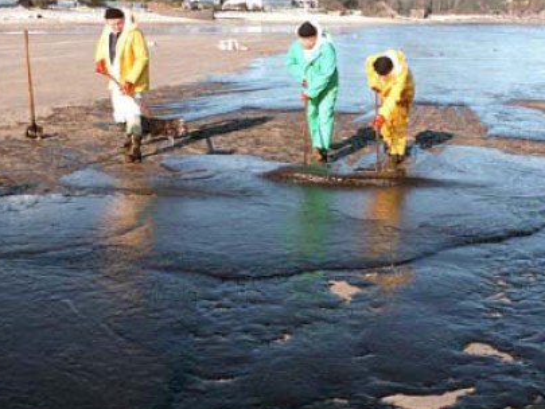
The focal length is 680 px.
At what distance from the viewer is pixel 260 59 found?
86.6 feet

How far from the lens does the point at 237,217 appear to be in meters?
6.74

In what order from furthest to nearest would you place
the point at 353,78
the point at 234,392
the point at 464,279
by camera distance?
the point at 353,78
the point at 464,279
the point at 234,392

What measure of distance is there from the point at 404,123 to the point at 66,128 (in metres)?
5.56

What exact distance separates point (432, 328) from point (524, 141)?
7257 millimetres

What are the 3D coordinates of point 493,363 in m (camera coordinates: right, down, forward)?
(1.27, 0.92, 3.89)

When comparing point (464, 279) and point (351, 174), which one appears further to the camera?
point (351, 174)

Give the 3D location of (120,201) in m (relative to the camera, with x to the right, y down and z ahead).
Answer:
(-1.59, -0.04, 7.28)

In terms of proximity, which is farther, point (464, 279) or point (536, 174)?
point (536, 174)

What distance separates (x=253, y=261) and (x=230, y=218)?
1.24 m

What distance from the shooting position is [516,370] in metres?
3.80

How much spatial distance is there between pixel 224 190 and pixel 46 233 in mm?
2203

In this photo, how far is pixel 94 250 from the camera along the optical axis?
18.9 feet

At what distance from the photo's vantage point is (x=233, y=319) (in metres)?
4.46

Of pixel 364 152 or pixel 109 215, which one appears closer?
pixel 109 215

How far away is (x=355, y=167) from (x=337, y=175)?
2.79 feet

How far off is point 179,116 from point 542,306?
30.9ft

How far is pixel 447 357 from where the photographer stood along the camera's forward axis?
398cm

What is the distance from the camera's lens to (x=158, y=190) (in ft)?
25.4

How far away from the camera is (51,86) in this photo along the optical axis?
16.6 metres

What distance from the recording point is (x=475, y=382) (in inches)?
146

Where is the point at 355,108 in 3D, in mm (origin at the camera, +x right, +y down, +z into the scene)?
(1759, -2028, 14223)

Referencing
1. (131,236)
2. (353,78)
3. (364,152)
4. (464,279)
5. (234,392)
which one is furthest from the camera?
(353,78)
